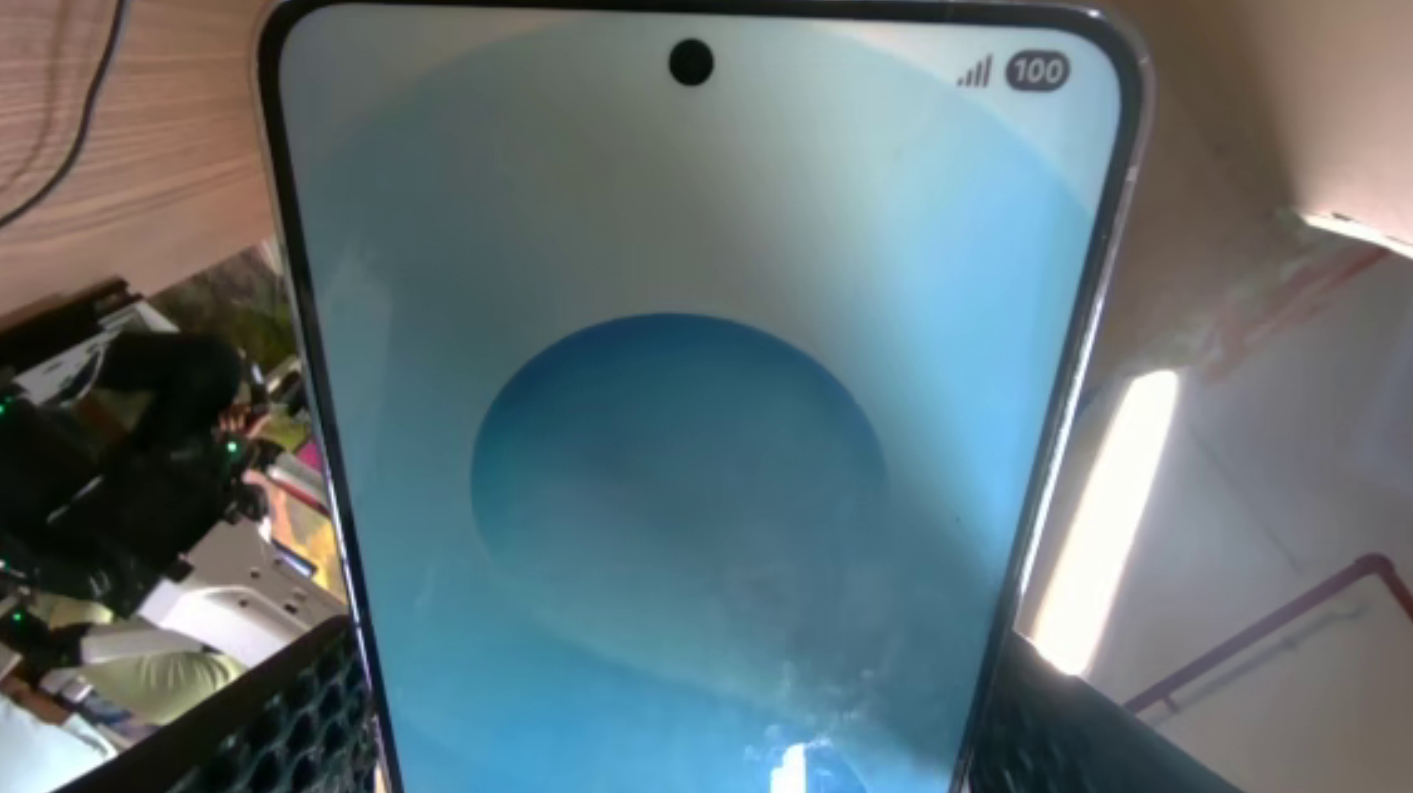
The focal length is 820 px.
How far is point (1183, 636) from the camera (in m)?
2.541
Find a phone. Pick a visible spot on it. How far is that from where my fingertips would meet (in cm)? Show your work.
Where the fingertips would meet: at (685, 664), depth ≈ 9.5 cm
Phone: at (701, 219), depth ≈ 7.0 cm
Forward = object depth − fingertip depth = 7.0 − 9.5 = -2.5 cm
Right of the fingertips ≈ 0.2 cm
Down from the fingertips ≈ -4.7 cm
Total distance = √(forward² + right² + down²) = √((-2.5)² + 0.2² + (-4.7)²) = 5.3 cm
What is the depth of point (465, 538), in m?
0.083
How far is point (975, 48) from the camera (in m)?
0.064
